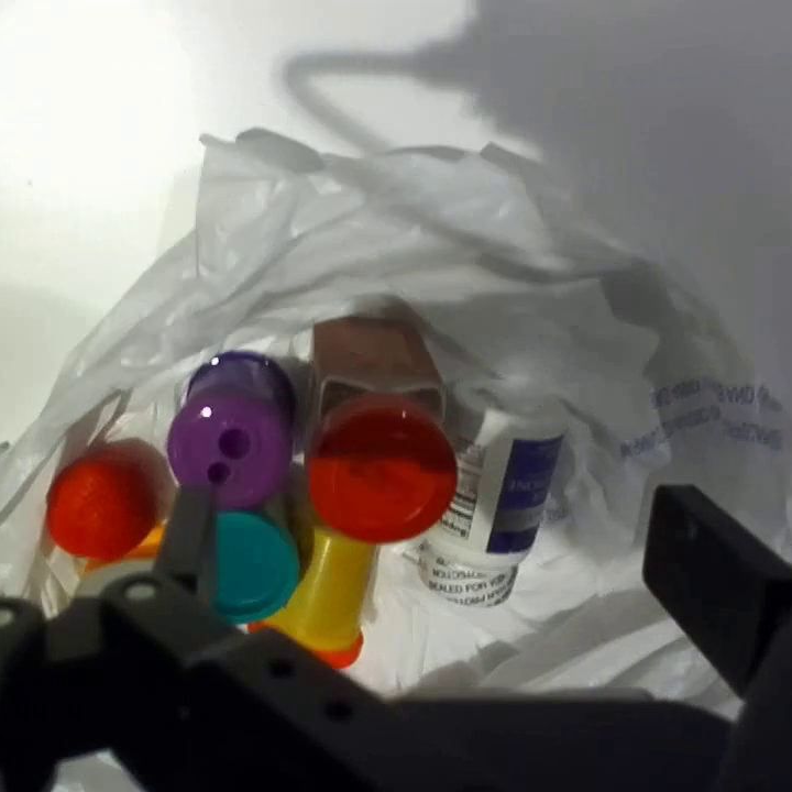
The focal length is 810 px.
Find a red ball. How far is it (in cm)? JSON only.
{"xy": [103, 504], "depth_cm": 31.7}
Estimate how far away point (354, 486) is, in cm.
23.5
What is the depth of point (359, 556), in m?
0.33
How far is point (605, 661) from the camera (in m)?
0.32
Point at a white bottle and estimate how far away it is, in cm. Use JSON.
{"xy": [497, 488], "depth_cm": 30.1}
